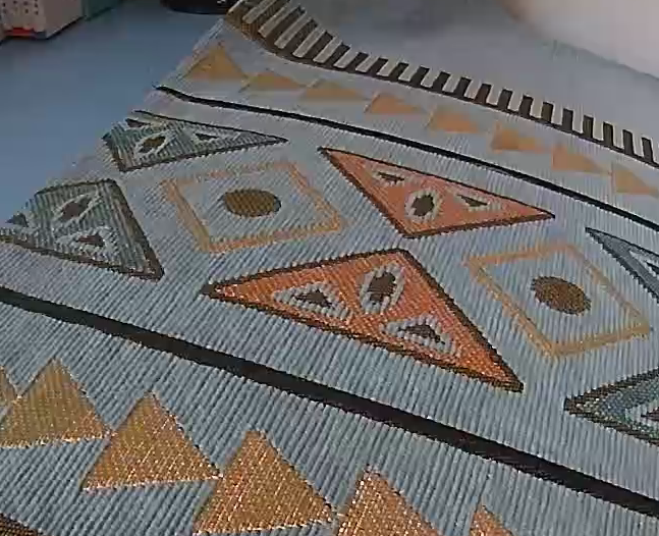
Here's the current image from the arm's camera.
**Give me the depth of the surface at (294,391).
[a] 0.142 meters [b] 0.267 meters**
a

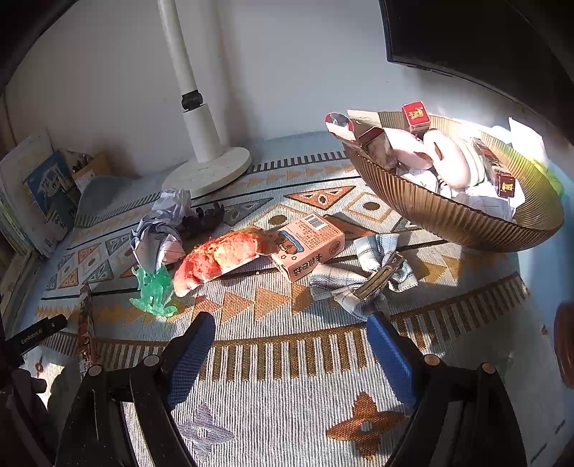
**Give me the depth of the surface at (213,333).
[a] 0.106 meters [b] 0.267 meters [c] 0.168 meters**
a

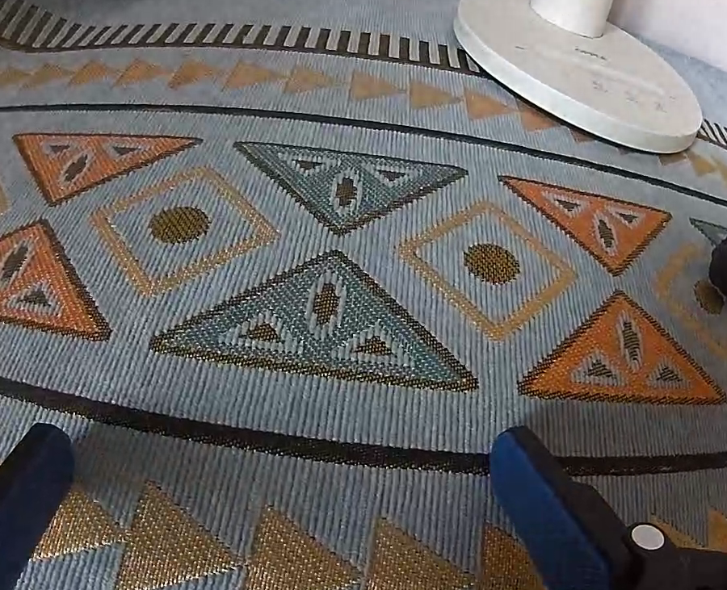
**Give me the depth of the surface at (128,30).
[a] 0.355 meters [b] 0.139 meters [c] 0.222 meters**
c

